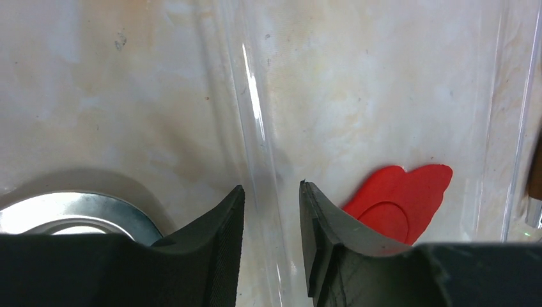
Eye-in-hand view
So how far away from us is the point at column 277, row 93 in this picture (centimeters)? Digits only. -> 14.7
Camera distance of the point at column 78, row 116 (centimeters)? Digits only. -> 11.1
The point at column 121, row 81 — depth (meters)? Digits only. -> 0.114
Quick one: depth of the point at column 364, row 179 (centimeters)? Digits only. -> 19.3
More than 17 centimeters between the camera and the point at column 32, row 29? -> No.
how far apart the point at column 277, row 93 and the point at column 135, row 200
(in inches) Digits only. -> 3.5
